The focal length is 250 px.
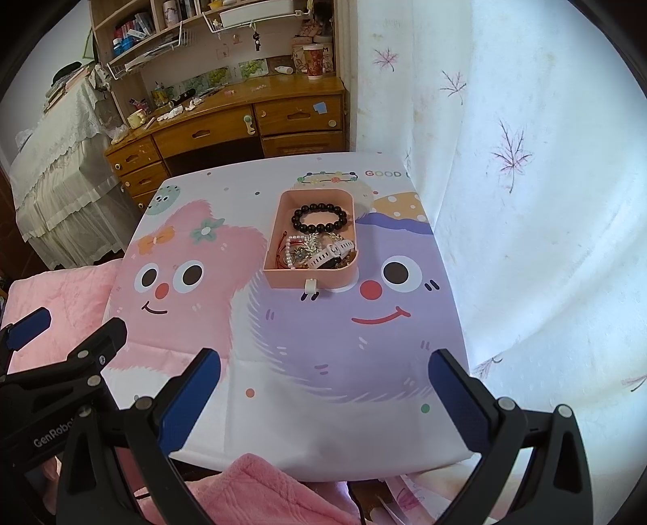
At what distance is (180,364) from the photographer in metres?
0.32

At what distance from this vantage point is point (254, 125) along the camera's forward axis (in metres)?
0.82

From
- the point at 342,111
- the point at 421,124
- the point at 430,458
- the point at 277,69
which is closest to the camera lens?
the point at 430,458

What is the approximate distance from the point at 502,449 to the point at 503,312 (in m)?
0.23

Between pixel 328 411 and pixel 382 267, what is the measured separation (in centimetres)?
22.9

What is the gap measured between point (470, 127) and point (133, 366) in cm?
61.2

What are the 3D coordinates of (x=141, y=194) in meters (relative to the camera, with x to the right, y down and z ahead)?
(-0.996, -0.458, 1.020)

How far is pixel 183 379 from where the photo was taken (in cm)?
7.7

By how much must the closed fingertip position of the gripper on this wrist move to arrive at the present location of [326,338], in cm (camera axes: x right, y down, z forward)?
(0.2, 4.5, 20.3)

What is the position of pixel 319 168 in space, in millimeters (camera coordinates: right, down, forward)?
(-11, -255, 533)

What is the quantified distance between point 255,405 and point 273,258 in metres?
0.22

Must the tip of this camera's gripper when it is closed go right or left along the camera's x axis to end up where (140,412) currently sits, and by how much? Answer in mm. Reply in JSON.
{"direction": "left", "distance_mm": 62}

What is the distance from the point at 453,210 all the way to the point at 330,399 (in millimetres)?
310

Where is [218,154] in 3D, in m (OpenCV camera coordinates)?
(-0.476, -0.566, 0.946)

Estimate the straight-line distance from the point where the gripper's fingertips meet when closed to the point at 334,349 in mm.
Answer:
203

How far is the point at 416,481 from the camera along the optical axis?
22.8 centimetres

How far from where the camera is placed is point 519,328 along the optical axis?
0.19 meters

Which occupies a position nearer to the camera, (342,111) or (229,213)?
(229,213)

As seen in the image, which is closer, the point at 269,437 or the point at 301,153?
the point at 269,437

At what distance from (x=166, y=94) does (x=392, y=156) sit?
141.2 cm

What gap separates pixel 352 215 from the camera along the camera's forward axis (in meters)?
0.40

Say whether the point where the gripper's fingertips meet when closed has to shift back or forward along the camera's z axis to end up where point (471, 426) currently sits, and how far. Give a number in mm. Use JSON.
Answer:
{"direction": "back", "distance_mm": 65}

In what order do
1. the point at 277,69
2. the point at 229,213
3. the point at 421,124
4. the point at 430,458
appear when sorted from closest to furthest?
the point at 430,458 → the point at 421,124 → the point at 229,213 → the point at 277,69

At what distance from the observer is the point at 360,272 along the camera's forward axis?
38.2 cm

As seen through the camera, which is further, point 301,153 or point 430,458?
point 301,153

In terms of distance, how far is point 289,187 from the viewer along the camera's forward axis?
0.50 metres

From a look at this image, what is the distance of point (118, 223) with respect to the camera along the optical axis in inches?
40.82
